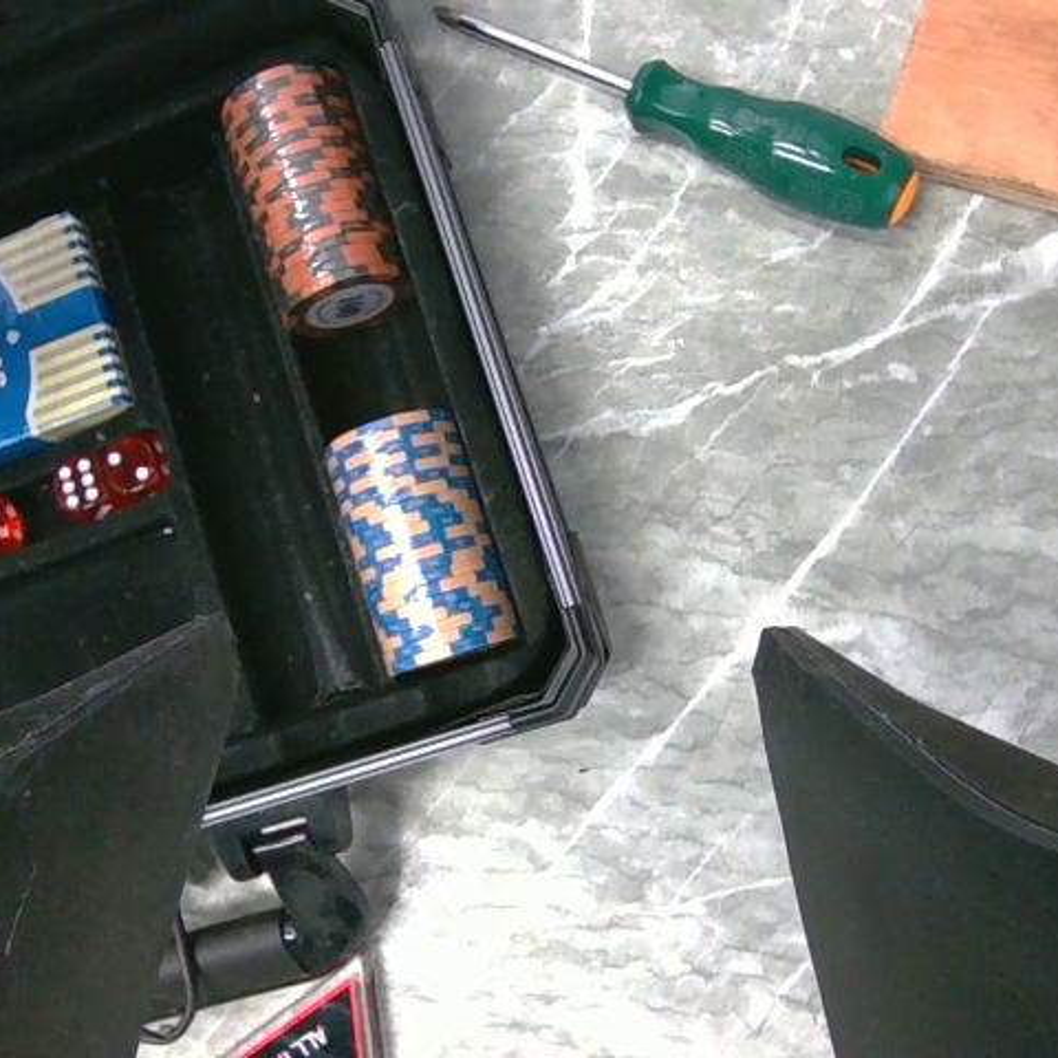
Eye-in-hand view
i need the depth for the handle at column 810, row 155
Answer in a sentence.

Along the camera's viewing axis, the handle at column 810, row 155 is 26.7 cm out.

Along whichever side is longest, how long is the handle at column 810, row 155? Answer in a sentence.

A ruler laid along the handle at column 810, row 155 would read about 8.7 cm.

